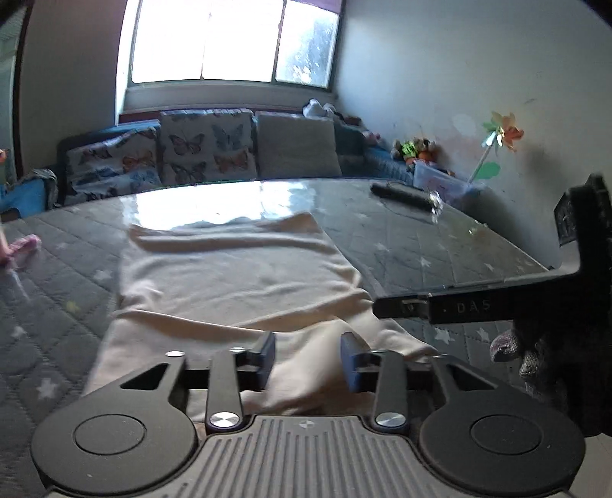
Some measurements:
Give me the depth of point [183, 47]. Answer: roughly 5.8 ft
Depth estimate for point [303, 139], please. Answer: roughly 5.6 ft
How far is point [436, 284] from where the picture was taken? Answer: roughly 1.1 ft
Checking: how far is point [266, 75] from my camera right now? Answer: roughly 7.5 ft
